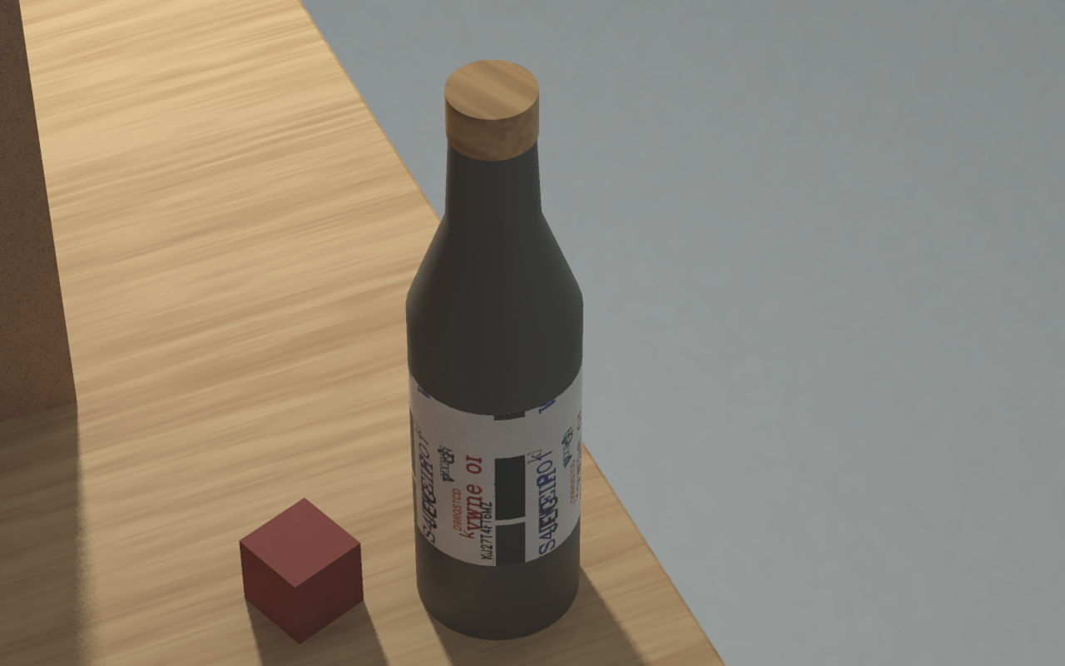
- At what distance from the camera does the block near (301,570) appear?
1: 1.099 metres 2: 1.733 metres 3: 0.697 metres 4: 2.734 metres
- 1
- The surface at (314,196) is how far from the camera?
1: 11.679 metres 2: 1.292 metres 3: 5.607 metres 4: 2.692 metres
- 2
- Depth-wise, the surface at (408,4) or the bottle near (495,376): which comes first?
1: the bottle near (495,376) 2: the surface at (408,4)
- 1
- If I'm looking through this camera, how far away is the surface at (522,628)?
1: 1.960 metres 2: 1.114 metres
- 2
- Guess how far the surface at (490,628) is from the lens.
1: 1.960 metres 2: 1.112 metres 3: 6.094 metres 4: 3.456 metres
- 2
